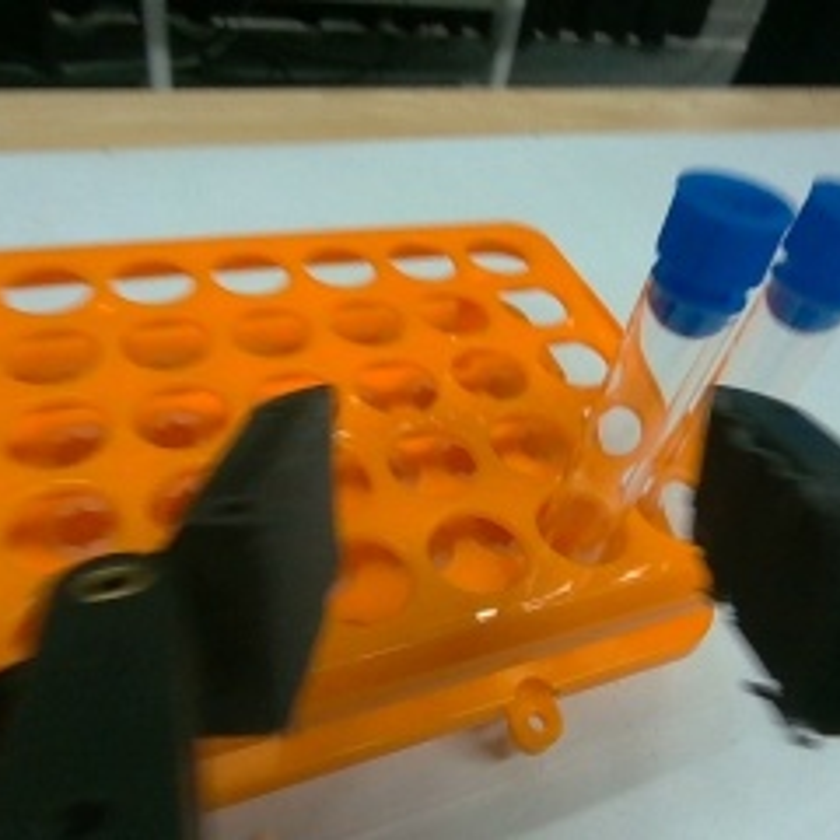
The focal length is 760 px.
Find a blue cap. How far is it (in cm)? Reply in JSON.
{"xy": [729, 218], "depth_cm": 9.7}
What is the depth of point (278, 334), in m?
0.174
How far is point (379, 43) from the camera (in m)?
2.039
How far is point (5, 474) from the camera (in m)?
0.133
